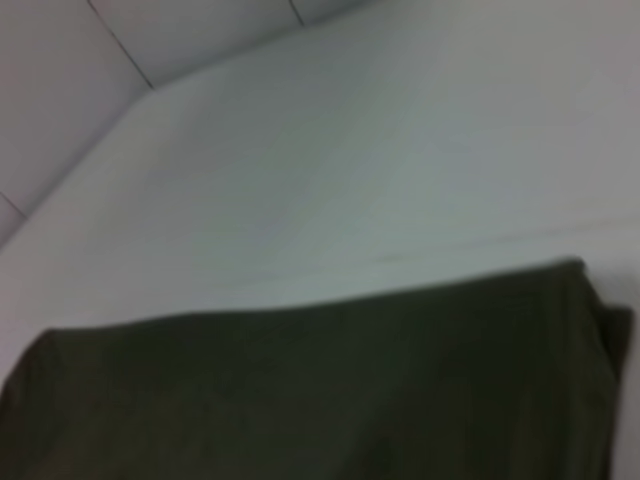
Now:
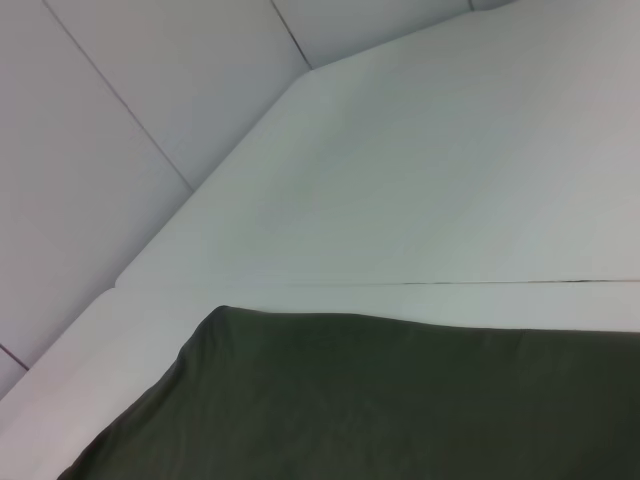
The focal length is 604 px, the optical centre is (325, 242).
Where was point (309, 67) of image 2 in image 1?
[150, 87]
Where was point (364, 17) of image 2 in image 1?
[200, 35]
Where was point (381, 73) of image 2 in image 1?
[219, 88]
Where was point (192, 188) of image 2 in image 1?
[26, 216]
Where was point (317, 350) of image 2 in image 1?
[149, 357]
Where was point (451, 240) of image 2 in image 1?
[281, 233]
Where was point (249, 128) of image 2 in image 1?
[88, 151]
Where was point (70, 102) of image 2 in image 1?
out of view
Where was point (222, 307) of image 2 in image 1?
[48, 331]
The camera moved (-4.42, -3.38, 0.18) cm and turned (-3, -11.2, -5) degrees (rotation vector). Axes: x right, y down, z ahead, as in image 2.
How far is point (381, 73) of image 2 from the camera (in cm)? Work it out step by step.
Same point in image 1: (219, 88)
Lens distortion: small
With the camera's turn undone = (219, 88) rotated by (3, 11.2, 5) degrees = (353, 52)
Shift in x = 353 - 381 = -28 px
Pixels from centre = 353 - 325 = 28 px
Depth = (focal length · move right - pixels from centre · move ahead) / shift = (604 · (-4.42) - 28 · 0.18) / (-28) = (-2669.68 - 5.04) / (-28) = -2674.72 / (-28) = 95.5 cm
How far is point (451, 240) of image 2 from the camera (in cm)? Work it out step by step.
Same point in image 1: (281, 233)
Lens distortion: small
With the camera's turn undone = (281, 233) rotated by (3, 11.2, 5) degrees = (402, 202)
Shift in x = 402 - 451 = -49 px
Pixels from centre = 402 - 325 = 77 px
Depth = (focal length · move right - pixels from centre · move ahead) / shift = (604 · (-4.42) - 77 · 0.18) / (-49) = (-2669.68 - 13.86) / (-49) = -2683.54 / (-49) = 54.8 cm
